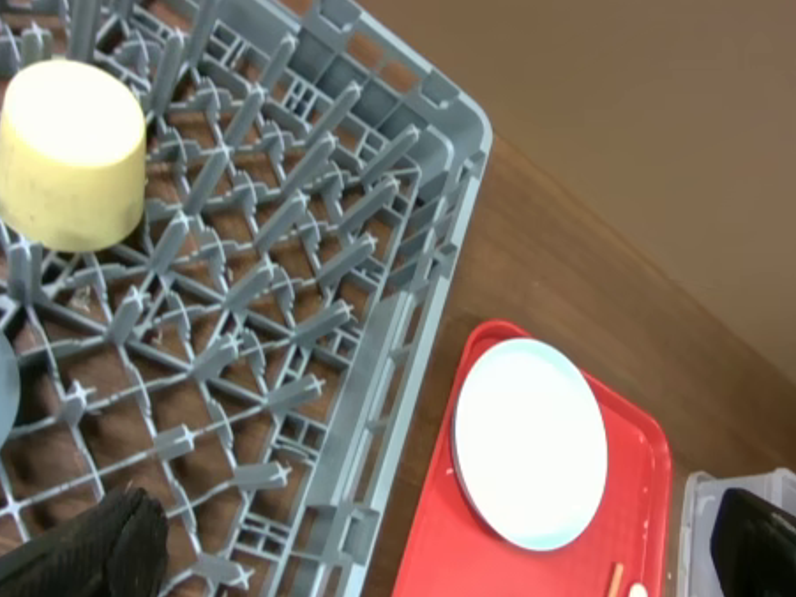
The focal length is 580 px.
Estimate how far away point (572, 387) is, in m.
0.561
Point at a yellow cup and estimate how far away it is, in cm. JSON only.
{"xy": [69, 149], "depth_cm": 26.2}
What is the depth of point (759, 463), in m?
0.760
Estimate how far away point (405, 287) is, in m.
0.438
